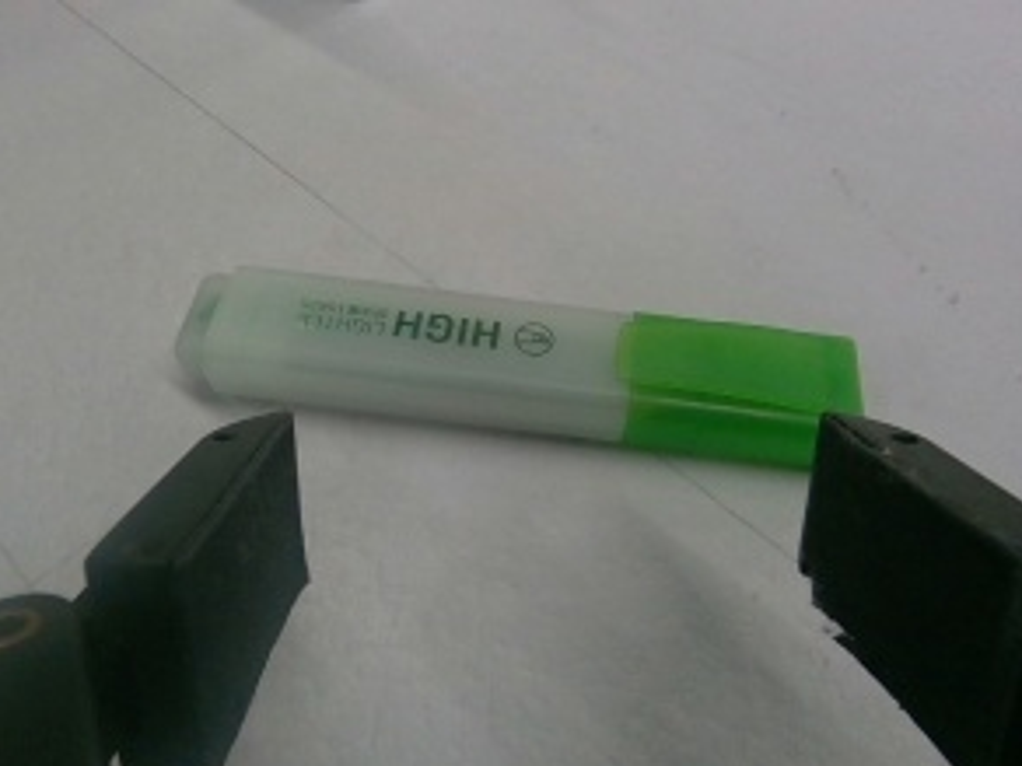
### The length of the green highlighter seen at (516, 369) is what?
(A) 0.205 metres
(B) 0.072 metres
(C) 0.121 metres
(C)

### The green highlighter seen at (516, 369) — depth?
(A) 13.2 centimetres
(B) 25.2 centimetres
(A)

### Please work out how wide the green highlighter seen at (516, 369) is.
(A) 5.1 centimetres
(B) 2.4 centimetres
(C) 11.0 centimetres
(B)

